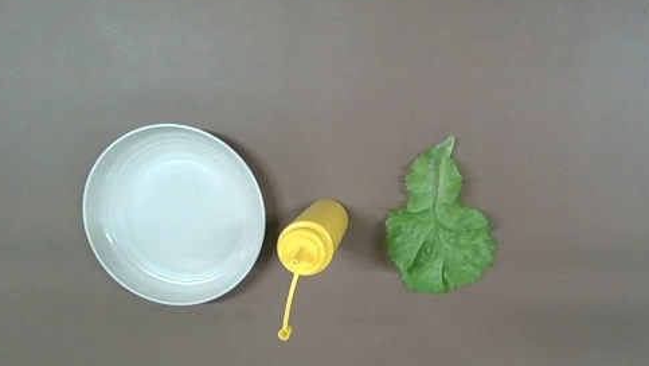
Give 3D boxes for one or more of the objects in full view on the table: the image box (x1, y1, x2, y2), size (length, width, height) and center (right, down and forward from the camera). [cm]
1. yellow squeeze bottle: [277, 199, 348, 340], [9.8, 4.6, 15.4], [-1.4, 6.6, 51.1] cm
2. green leaf: [386, 136, 496, 293], [15.2, 10.8, 2.2], [11.8, 4.4, 55.4] cm
3. white plate: [83, 124, 265, 305], [19.3, 19.2, 2.0], [-16.0, 3.7, 60.0] cm

